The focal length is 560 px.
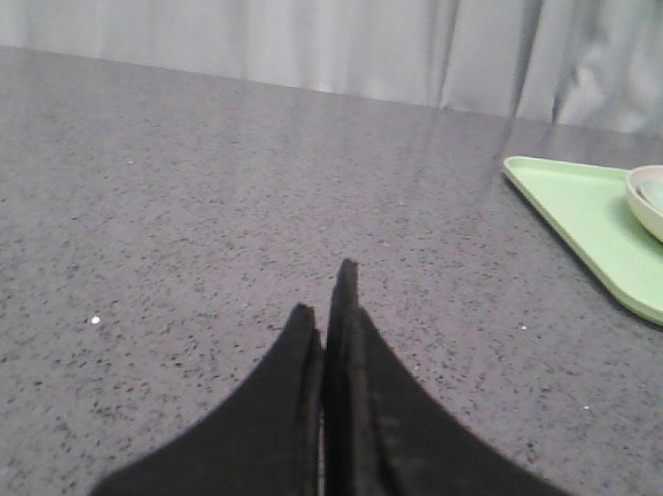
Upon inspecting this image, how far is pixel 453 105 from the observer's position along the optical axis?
2.463ft

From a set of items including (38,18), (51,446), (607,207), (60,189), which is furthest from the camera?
(38,18)

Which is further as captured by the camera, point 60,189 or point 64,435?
point 60,189

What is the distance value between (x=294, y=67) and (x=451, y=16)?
20.8 centimetres

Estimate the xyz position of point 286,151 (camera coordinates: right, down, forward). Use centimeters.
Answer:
(-4.1, -8.7, 50.5)

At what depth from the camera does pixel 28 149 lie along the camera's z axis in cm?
42.4

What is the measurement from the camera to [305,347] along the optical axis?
0.333ft

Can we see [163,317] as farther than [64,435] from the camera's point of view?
Yes

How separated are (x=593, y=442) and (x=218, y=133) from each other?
0.398 metres

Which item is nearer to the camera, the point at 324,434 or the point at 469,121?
the point at 324,434

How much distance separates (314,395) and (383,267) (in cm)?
25.7

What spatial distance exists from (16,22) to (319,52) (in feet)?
1.182

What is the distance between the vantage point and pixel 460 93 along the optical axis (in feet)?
2.437

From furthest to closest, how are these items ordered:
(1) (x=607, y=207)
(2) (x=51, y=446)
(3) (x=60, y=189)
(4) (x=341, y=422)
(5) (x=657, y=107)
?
(5) (x=657, y=107), (1) (x=607, y=207), (3) (x=60, y=189), (2) (x=51, y=446), (4) (x=341, y=422)

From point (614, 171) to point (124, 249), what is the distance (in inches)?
18.74

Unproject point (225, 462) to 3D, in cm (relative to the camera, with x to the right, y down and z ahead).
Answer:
(-1.2, 2.4, 6.4)

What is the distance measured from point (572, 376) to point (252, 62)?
558 millimetres

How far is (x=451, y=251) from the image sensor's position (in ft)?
1.258

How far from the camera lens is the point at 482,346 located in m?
0.295

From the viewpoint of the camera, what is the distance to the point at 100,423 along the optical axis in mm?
216

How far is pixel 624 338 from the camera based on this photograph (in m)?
0.323

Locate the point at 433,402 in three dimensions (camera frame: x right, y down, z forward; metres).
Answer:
(0.015, 0.022, 0.083)

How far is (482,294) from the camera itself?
34.1 cm
